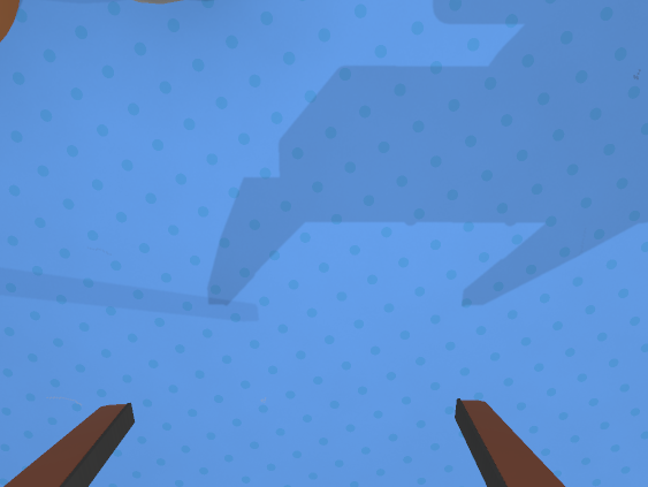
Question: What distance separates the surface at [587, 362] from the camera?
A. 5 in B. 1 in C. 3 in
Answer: A

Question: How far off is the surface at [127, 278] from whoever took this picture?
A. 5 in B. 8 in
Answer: A

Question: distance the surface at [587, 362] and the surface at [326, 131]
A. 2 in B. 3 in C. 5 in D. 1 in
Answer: C

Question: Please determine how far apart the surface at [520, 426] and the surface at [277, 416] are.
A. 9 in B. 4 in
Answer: B

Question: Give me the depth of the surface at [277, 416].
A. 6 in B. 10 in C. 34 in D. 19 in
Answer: A

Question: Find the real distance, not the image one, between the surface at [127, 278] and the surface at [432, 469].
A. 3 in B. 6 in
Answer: B

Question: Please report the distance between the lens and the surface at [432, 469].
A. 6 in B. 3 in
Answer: A

